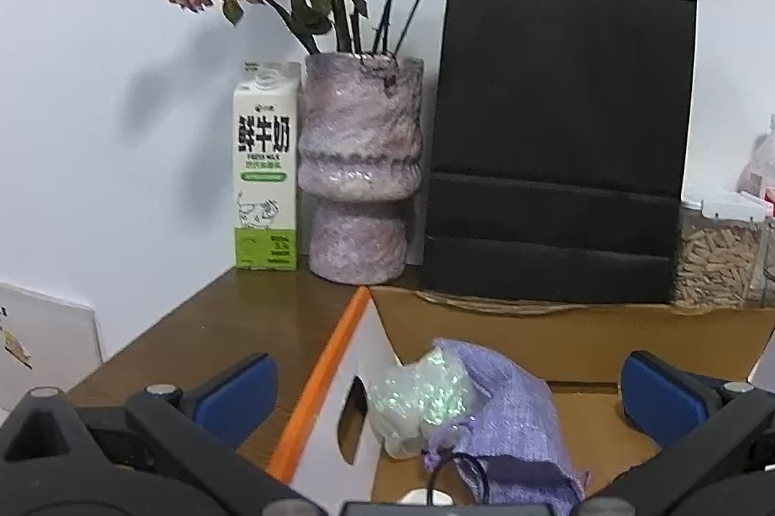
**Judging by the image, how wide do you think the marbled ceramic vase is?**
12.9cm

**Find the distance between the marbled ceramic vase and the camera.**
52.6cm

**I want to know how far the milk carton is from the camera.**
55.6cm

